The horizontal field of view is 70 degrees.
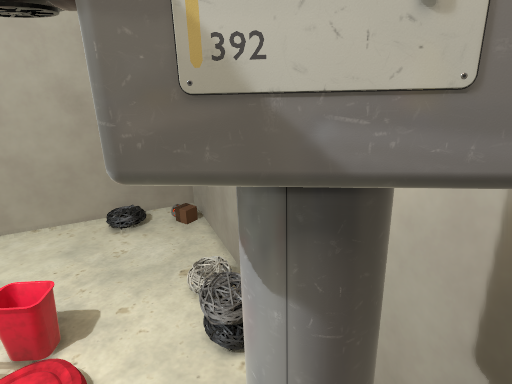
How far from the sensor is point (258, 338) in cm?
36.1

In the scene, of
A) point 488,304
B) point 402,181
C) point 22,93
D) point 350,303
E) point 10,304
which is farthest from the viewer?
point 22,93

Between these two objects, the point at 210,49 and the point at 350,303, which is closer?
the point at 210,49

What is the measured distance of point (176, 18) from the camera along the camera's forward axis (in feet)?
0.725

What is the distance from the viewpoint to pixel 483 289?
2.140 ft

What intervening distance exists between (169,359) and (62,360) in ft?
1.292

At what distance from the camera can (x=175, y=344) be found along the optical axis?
153.3 centimetres

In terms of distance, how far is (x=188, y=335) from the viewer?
1.581 m

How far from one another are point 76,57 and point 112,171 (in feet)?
8.441

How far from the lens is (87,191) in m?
2.708

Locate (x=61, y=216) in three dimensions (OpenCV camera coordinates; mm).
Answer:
(-1438, 181, 2691)

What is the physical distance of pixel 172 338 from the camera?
1.567 m

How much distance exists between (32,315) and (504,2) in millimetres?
1649

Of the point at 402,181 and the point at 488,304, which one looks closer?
the point at 402,181

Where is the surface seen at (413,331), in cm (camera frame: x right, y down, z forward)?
(36.2, 32.1, 83.8)

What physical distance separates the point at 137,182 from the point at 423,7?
21.5 cm

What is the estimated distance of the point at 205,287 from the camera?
63.01 inches

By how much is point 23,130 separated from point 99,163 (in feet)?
1.682

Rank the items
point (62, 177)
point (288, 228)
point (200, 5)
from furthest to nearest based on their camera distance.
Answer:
1. point (62, 177)
2. point (288, 228)
3. point (200, 5)

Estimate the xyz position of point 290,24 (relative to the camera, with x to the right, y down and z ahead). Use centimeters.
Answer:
(2.0, -9.9, 21.5)

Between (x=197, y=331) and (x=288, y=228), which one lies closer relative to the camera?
(x=288, y=228)

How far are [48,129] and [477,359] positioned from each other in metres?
2.677

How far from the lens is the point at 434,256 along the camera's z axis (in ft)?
2.444
